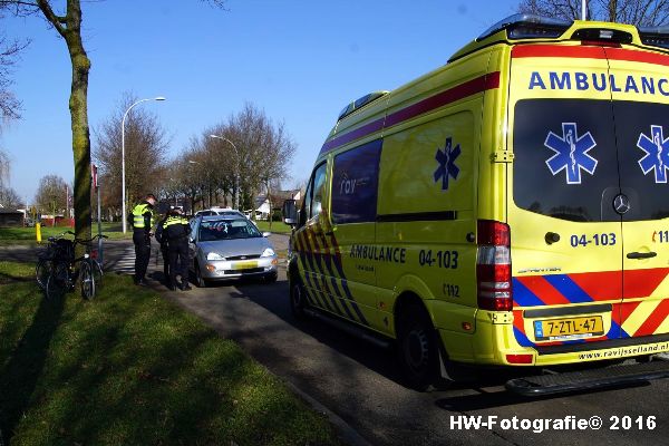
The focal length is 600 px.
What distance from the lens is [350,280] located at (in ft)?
21.9

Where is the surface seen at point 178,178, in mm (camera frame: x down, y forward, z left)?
(-4826, 65375, 17045)

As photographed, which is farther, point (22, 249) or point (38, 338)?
point (22, 249)

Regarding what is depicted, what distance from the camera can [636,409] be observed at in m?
4.73

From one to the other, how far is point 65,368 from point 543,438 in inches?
173

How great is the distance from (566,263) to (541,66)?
1.43m

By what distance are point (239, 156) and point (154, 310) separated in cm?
4522

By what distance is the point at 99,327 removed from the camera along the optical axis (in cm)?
761

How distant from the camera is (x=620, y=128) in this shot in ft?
14.6

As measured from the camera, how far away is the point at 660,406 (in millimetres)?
4785

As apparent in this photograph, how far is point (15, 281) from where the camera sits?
40.6 ft

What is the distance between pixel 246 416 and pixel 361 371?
6.26ft

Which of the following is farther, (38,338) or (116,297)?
(116,297)

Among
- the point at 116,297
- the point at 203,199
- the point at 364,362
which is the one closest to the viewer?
the point at 364,362

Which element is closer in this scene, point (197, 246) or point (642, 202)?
point (642, 202)

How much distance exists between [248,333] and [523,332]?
15.2 feet

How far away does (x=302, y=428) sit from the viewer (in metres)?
4.14

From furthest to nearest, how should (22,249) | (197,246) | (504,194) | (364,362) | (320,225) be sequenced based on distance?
(22,249), (197,246), (320,225), (364,362), (504,194)

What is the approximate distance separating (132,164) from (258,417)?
1723 inches

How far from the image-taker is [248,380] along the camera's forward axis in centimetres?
524

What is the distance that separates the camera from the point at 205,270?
1234cm

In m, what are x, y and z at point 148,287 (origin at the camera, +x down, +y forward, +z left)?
(1.35, 12.56, 3.91)

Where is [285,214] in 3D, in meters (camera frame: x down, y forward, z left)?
(-0.13, 9.16, 0.74)
